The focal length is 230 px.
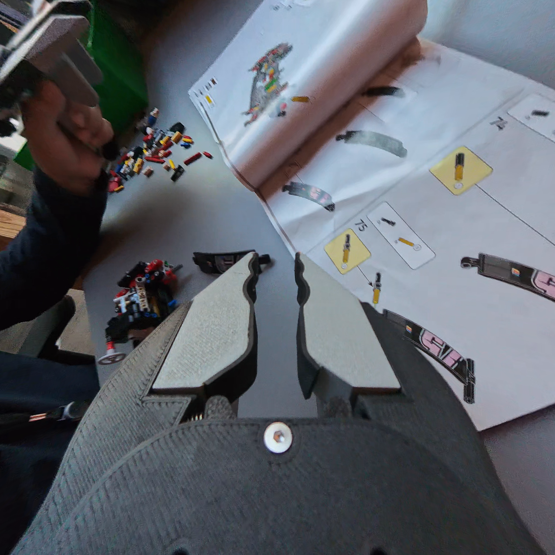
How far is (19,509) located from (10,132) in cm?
41.9

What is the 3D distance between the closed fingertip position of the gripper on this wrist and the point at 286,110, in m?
0.143

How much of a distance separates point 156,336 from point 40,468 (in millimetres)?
356

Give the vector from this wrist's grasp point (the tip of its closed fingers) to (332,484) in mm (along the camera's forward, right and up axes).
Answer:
(-109, 11, -52)

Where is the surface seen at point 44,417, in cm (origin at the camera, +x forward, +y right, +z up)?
(29.6, -29.6, -17.7)

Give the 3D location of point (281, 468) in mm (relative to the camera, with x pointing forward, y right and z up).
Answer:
(45, 1, -37)

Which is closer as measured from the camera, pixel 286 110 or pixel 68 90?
pixel 286 110

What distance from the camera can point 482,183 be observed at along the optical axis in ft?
0.499

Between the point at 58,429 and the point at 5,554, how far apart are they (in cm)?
11.3

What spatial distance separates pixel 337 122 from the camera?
0.718ft

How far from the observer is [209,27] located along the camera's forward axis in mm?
397

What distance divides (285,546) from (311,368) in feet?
0.123

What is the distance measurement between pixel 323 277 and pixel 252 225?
157 mm

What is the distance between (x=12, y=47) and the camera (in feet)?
0.770

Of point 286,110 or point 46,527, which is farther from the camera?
point 286,110

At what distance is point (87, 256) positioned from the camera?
40.5cm

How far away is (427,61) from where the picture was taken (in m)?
0.189

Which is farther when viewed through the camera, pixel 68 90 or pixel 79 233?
pixel 79 233

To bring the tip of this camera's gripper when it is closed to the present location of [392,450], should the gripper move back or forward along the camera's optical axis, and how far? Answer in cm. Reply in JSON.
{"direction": "back", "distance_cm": 10.5}

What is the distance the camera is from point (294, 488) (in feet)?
0.140

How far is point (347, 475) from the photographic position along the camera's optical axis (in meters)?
0.045

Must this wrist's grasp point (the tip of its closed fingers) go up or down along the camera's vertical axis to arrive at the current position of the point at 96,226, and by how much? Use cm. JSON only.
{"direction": "up", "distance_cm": 7.1}

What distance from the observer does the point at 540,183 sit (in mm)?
138

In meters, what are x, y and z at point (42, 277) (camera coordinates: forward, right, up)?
(0.387, -0.390, -0.001)

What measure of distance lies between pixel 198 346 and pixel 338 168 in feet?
0.638

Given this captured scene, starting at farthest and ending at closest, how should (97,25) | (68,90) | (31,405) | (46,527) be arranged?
(97,25) → (31,405) → (68,90) → (46,527)

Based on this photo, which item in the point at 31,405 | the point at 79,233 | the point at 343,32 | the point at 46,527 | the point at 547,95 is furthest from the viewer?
the point at 79,233
